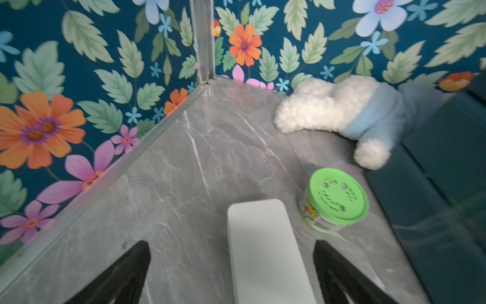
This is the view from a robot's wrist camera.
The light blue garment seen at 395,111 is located 30.8 cm from the end effector's fingertips.
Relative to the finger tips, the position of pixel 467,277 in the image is lower.
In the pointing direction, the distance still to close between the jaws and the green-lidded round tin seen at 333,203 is 9.4 cm.
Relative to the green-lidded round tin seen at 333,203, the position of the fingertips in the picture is lower.
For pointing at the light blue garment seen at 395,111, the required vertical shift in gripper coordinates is up.
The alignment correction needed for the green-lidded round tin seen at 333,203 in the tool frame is 11.9 cm right and 5.5 cm down.
